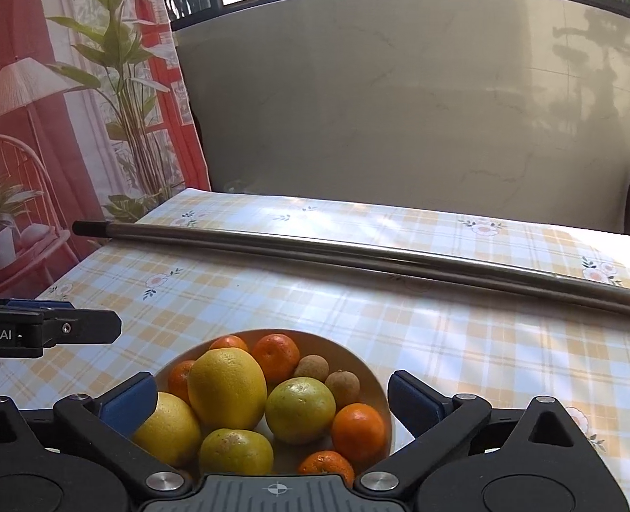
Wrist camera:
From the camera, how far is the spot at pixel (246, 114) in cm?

It's about 163.5 cm away.

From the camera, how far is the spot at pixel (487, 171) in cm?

It's about 134.5 cm away.

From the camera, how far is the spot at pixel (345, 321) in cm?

It's about 34.7 cm away.

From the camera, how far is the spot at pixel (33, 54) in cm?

It's about 58.6 cm away.

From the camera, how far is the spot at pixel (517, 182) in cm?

It's about 130.5 cm away.

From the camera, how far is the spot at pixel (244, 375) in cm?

It's about 22.6 cm away.

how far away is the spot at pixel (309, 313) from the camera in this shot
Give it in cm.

I'd say 36.4 cm.

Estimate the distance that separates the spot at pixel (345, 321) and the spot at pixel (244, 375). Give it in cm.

Roughly 14.3 cm in a straight line.

